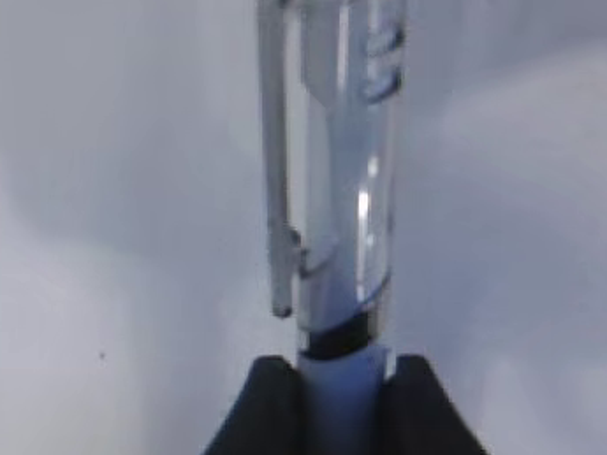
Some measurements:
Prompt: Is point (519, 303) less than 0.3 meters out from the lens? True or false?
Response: True.

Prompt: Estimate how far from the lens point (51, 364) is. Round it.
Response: Approximately 0.15 meters.

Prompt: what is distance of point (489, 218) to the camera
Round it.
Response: Approximately 0.14 meters.

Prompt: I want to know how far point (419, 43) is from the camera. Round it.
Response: Approximately 0.13 meters.

